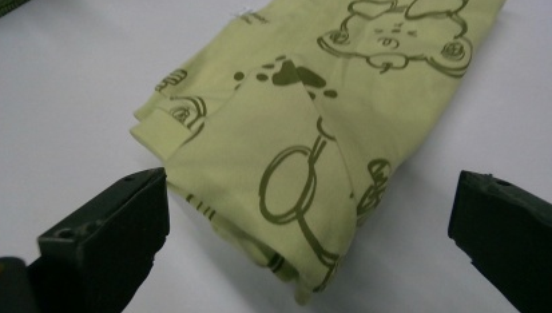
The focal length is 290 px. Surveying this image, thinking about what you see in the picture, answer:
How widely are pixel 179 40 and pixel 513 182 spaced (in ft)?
0.803

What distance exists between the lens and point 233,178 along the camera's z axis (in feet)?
0.362

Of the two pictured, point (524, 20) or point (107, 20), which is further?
point (107, 20)

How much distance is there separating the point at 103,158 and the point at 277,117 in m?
0.130

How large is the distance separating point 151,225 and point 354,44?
156 mm

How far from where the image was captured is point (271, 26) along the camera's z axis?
0.206m

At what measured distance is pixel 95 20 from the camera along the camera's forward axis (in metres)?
0.274

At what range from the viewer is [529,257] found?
6.2 centimetres

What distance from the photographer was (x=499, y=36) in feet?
0.618

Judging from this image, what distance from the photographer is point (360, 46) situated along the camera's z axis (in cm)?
17.6

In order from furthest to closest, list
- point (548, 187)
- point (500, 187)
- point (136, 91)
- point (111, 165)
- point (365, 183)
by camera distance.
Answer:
point (136, 91)
point (111, 165)
point (548, 187)
point (365, 183)
point (500, 187)

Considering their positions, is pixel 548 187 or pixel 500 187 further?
pixel 548 187

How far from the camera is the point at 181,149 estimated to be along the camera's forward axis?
0.426ft

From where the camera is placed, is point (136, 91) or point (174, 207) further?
point (136, 91)

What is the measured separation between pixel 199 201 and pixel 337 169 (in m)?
0.061

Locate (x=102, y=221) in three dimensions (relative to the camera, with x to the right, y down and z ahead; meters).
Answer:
(-0.035, 0.013, 0.059)

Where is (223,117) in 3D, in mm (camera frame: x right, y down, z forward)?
(-25, -19, 140)

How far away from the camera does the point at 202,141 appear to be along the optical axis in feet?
0.427

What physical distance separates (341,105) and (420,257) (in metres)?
0.080

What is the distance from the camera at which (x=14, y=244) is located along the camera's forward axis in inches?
6.75

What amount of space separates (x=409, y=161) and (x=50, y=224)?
0.212 meters

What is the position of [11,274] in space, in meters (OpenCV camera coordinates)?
(-0.044, 0.020, 0.049)

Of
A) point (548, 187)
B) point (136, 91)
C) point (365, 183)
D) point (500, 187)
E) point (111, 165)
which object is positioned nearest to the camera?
point (500, 187)
